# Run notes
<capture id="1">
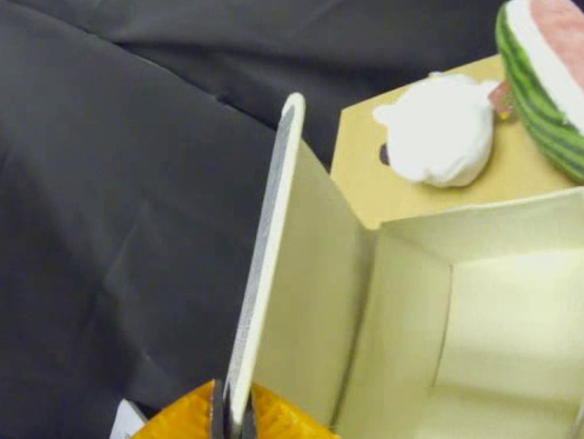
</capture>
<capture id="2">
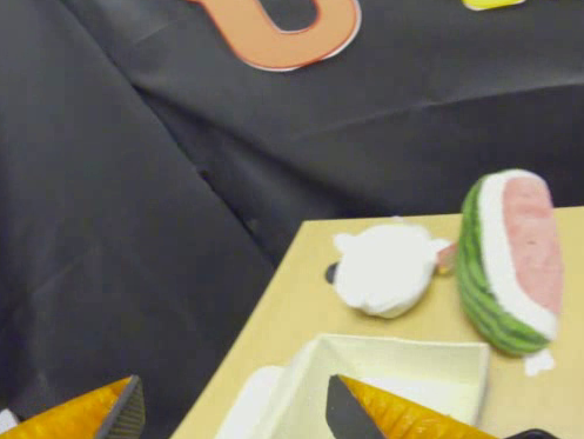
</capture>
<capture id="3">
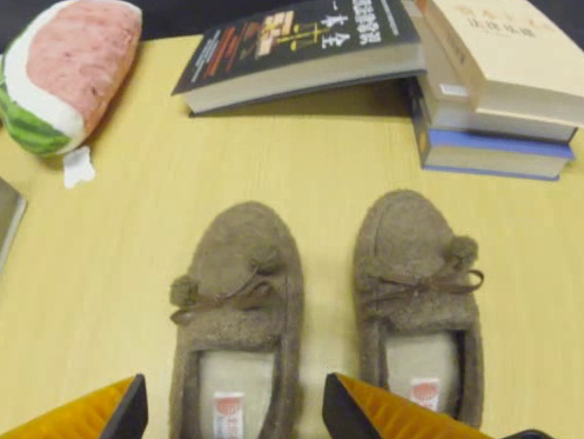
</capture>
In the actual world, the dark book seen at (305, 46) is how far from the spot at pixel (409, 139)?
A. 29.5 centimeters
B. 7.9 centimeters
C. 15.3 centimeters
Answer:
C
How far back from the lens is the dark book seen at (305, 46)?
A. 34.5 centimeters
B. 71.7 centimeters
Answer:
A
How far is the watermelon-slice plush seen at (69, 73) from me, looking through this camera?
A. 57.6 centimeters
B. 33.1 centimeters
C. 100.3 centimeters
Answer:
B
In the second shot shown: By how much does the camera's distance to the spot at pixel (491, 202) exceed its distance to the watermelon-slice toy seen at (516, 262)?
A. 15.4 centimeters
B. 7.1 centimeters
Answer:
B
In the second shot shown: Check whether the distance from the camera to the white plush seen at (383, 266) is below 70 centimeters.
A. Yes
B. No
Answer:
A
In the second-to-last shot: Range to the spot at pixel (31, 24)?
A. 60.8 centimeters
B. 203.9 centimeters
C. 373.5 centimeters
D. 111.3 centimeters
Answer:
A
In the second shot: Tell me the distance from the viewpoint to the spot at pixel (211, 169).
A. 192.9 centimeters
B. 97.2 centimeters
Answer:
B
